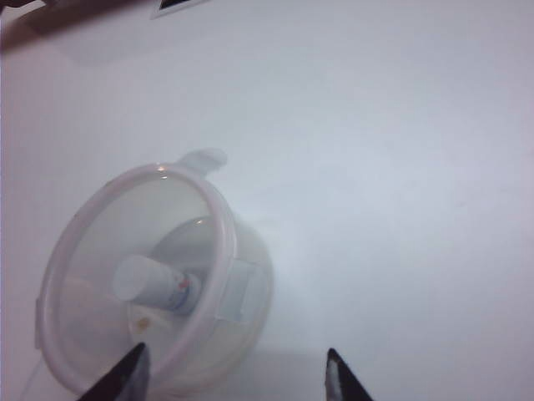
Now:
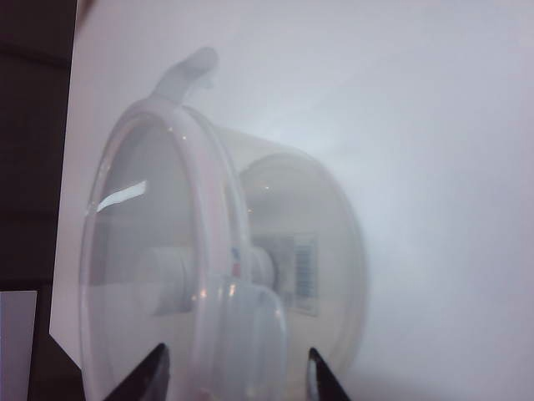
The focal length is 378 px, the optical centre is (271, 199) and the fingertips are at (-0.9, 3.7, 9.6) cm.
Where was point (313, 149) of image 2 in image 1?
[249, 216]
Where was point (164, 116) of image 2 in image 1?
[194, 179]
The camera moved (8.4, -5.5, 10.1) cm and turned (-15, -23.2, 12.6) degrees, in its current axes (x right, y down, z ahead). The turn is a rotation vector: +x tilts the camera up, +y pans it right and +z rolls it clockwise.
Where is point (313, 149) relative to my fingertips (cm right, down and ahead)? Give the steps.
Same point in image 1: (249, 216)
Lens distortion: small
Without the rotation = (249, 216) rotated by (15, 23.2, -12.6) degrees = (402, 100)
Parallax in x = 402 - 313 = 89 px
Pixels from centre = 402 - 271 = 131 px
Depth = (focal length * move right - pixels from centre * move ahead) / parallax = (378 * 8.4 - 131 * 10.1) / 89 = (3175.2 - 1323.1) / 89 = 1852.1 / 89 = 20.8 cm
Right of the camera = (x - centre x) * depth / focal length = (313 - 271) * 20.8 / 378 = 2.3 cm
Down from the camera = (y - centre y) * depth / focal length = (149 - 199) * 20.8 / 378 = -2.8 cm
Offset = (right, down, depth) - fingertips = (2.3, -2.8, 20.8) - (-0.9, 3.7, 9.6) = (3.2, -6.5, 11.2) cm
Between the fingers? no
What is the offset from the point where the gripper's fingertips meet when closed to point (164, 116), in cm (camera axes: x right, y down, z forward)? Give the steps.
Same point in image 1: (194, 179)
Lens distortion: small
Without the rotation = (194, 179) rotated by (15, 23.2, -12.6) degrees = (335, 77)
Parallax in x = 335 - 164 = 171 px
Pixels from centre = 335 - 271 = 64 px
Depth = (focal length * move right - pixels from centre * move ahead) / parallax = (378 * 8.4 - 64 * 10.1) / 171 = (3175.2 - 646.4) / 171 = 2528.8 / 171 = 14.8 cm
Right of the camera = (x - centre x) * depth / focal length = (164 - 271) * 14.8 / 378 = -4.2 cm
Down from the camera = (y - centre y) * depth / focal length = (116 - 199) * 14.8 / 378 = -3.2 cm
Offset = (right, down, depth) - fingertips = (-4.2, -3.2, 14.8) - (-0.9, 3.7, 9.6) = (-3.3, -6.9, 5.2) cm
Between the fingers? no
